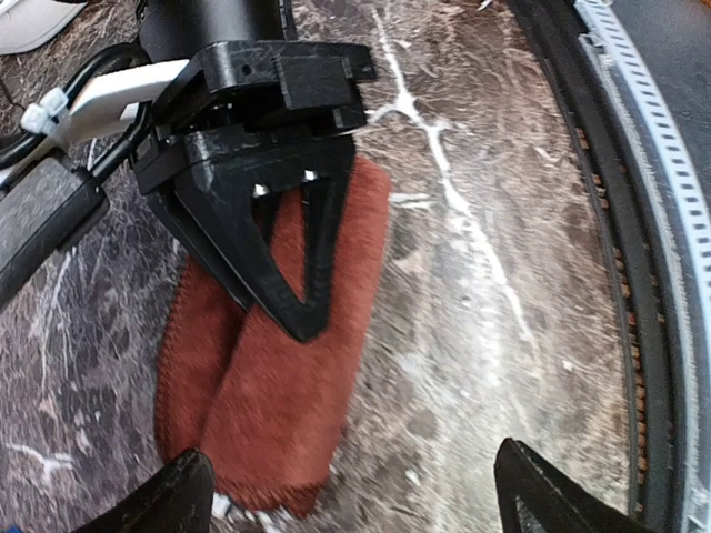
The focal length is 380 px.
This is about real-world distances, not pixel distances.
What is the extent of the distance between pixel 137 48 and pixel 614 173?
10.97 inches

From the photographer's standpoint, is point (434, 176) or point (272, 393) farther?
point (434, 176)

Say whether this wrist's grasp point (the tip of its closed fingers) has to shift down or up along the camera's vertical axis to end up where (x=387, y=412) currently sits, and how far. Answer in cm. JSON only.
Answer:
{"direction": "down", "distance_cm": 1.9}

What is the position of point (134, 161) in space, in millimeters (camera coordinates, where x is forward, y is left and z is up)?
(136, 86, 43)

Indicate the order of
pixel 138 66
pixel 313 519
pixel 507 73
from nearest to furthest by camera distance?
pixel 138 66 < pixel 313 519 < pixel 507 73

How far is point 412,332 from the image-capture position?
0.628 feet

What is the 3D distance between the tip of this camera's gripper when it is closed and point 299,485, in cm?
4.6

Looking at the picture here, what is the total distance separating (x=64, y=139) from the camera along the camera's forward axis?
0.09m

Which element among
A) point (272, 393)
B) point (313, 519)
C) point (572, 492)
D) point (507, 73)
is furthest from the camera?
point (507, 73)

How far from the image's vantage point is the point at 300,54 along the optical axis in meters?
0.10

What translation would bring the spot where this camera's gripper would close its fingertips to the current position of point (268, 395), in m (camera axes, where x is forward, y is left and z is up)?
(0.039, 0.031, 0.008)

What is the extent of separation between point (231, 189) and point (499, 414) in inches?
6.63

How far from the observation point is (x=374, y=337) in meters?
0.19

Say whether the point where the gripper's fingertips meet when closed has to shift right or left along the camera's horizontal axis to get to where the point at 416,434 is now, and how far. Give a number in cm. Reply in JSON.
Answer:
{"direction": "right", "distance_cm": 3.3}

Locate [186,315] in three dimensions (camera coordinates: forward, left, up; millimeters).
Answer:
(178, 80, -24)

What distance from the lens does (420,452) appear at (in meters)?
0.18

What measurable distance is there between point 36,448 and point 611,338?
0.37 meters

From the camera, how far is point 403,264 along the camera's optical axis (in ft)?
0.66

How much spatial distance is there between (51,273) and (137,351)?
90 millimetres

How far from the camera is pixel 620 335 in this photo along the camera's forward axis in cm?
18.7

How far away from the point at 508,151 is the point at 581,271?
0.09m

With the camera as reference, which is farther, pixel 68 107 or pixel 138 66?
pixel 138 66

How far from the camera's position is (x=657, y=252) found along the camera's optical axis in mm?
198

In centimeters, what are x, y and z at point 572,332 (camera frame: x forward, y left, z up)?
(18.9, -12.9, -3.7)

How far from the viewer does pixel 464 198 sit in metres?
0.21

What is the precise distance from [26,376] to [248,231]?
21.3 centimetres

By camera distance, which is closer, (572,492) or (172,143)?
(572,492)
